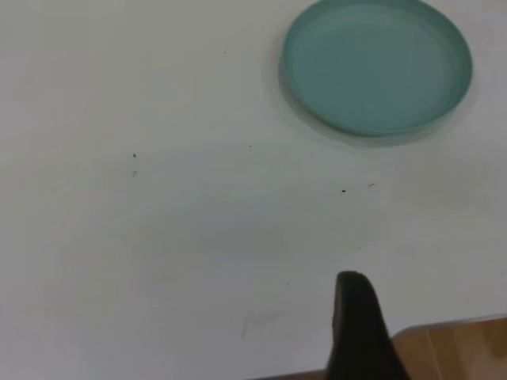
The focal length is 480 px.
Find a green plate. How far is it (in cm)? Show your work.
Location: (379, 67)
Edges: (283, 67), (471, 67)
Size in the image = 471 - 283 = 188 px
Physical size ≈ 20.0 cm
Distance from the camera = focal length · physical size / size in the image = 480 · 20.0 / 188 = 51.1 cm
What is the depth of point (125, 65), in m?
0.543
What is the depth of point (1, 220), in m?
0.462
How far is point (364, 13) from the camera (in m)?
0.569
